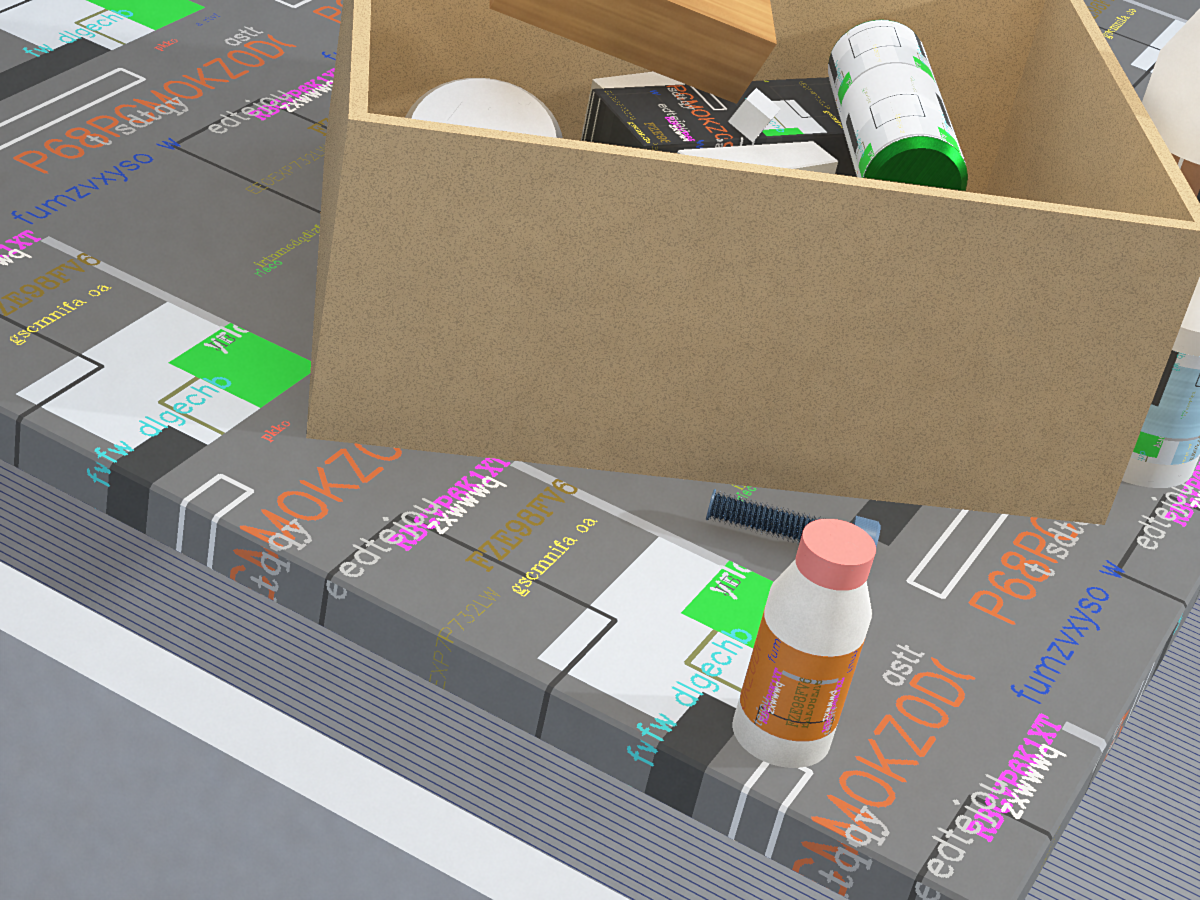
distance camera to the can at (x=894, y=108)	1.149 metres
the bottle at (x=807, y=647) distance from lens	0.919 metres
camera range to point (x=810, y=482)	1.120 metres
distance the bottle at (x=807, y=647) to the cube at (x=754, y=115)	0.369 metres
